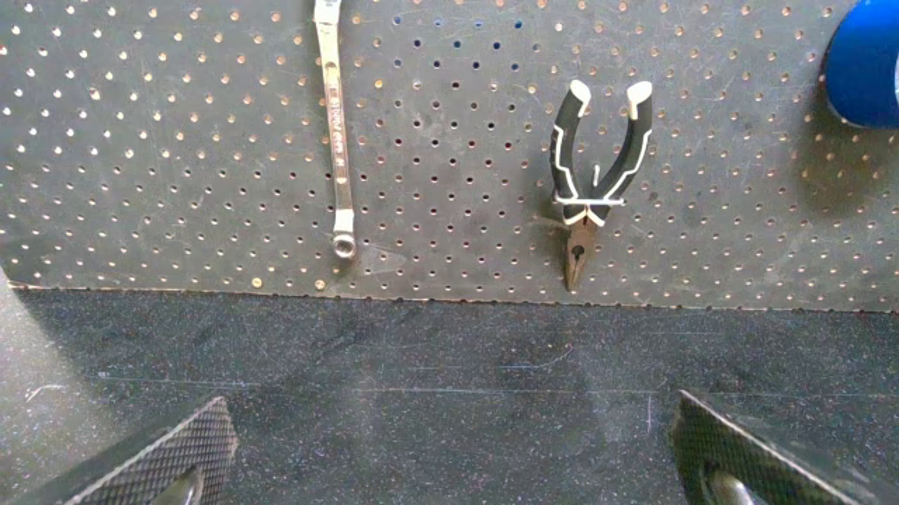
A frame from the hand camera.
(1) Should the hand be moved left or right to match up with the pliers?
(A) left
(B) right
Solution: (B)
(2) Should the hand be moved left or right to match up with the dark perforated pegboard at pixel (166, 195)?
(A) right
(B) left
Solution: (B)
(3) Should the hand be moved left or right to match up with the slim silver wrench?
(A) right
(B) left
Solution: (B)
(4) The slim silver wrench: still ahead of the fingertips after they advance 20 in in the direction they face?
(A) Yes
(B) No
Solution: (B)
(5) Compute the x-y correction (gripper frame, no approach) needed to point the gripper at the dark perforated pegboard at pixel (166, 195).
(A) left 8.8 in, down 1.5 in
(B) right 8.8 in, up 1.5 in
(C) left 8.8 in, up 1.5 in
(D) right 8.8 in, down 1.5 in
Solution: (A)
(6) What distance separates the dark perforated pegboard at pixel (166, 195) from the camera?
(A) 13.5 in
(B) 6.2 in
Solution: (A)
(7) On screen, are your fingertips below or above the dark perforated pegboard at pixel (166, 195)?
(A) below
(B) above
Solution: (A)
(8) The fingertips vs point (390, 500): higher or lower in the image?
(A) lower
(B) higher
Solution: (B)
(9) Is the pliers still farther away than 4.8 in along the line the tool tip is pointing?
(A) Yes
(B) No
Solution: (A)
